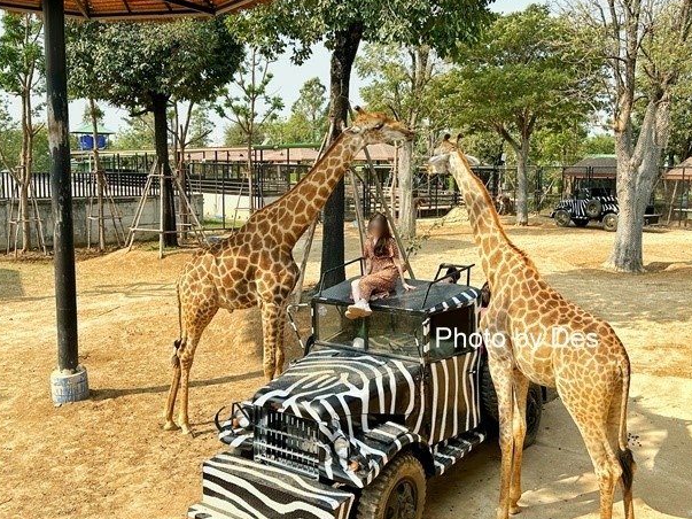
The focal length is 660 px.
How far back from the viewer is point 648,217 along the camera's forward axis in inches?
1068

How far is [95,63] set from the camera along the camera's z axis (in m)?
17.6

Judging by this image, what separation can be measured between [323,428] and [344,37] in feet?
25.1

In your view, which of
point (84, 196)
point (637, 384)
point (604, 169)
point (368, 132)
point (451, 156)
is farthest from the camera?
point (604, 169)

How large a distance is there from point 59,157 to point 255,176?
68.4 feet

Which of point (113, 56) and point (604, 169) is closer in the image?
point (113, 56)

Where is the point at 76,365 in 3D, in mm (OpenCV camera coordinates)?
(-3108, 1223, 7529)

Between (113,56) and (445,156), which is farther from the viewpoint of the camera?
(113,56)

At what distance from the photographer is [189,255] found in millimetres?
16987

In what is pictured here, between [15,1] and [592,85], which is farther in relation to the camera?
[592,85]

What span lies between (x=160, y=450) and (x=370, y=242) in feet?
9.18

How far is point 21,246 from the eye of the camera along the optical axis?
18.9 metres

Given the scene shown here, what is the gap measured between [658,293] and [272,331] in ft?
33.4

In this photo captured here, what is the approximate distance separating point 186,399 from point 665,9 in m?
14.0

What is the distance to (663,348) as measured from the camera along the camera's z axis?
9.79 metres

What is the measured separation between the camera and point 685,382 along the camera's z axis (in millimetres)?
8384

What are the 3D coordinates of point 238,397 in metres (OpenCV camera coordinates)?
(-1.26, 1.61, 7.68)

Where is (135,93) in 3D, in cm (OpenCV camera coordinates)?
(-588, -464, 1824)

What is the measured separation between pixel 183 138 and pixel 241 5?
944cm

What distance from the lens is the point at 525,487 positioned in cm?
566

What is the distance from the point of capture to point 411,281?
6.31m

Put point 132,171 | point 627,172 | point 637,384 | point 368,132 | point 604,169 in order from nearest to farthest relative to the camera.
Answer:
point 368,132 → point 637,384 → point 627,172 → point 132,171 → point 604,169

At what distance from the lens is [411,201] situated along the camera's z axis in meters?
19.4
